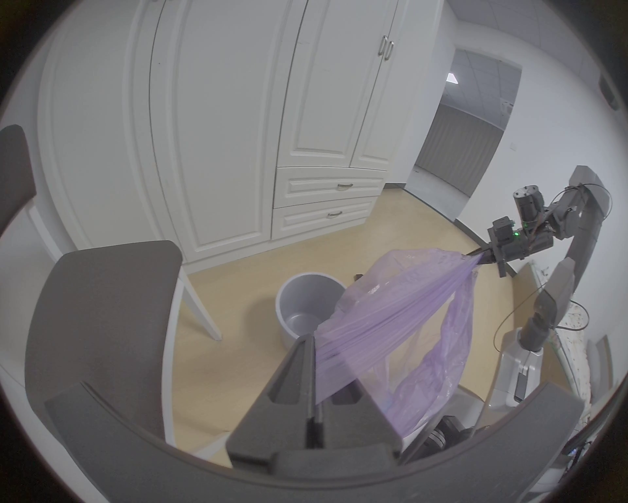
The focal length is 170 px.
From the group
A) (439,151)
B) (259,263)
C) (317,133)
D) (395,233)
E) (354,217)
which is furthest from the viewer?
(439,151)

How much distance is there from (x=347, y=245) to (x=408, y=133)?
1.81m

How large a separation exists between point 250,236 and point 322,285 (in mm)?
418

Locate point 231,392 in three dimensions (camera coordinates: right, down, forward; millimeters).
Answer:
(-260, 442, 405)

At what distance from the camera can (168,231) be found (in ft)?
1.62

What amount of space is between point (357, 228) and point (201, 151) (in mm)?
1072

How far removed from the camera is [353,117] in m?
0.60

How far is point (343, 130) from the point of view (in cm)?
63.0

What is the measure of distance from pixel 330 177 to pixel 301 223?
0.28 m

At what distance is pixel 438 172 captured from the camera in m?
4.93

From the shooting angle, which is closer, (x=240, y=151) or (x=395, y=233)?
(x=240, y=151)

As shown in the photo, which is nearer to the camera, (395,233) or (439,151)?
(395,233)

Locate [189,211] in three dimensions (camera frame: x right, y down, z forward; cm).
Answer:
(-43.3, -14.5, 50.2)

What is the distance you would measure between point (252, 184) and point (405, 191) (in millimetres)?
2542

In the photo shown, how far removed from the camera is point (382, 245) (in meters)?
1.15

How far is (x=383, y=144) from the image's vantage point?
814 millimetres

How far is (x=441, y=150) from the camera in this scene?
454.7cm

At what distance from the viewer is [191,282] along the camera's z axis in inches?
25.78

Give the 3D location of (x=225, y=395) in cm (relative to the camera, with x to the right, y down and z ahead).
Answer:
(-27.7, 44.8, 39.4)

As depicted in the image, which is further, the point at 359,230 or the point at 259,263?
the point at 359,230

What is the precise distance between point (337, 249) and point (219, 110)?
34.32 inches

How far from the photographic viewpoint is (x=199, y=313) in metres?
0.38

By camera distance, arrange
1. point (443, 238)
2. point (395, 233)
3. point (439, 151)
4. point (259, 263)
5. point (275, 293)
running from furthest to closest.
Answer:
point (439, 151), point (443, 238), point (395, 233), point (259, 263), point (275, 293)
